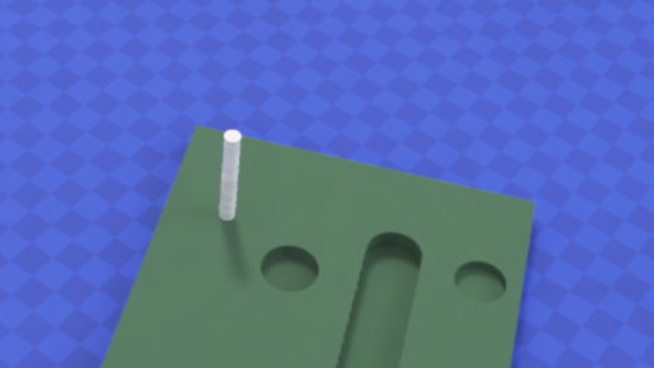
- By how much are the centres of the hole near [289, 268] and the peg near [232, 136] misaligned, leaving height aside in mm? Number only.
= 31
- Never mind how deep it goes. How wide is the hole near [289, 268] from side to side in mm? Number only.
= 20
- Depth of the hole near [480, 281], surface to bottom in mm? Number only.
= 4
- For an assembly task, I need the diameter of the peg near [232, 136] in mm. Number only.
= 5
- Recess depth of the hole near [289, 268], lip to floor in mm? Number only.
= 5
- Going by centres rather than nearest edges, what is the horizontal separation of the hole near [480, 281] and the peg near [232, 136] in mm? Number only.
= 89
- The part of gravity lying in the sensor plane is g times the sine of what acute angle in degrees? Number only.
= 42
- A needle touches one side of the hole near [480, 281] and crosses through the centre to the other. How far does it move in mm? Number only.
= 18
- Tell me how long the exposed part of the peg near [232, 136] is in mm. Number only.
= 40
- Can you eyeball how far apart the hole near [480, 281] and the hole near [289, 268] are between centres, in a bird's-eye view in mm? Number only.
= 64
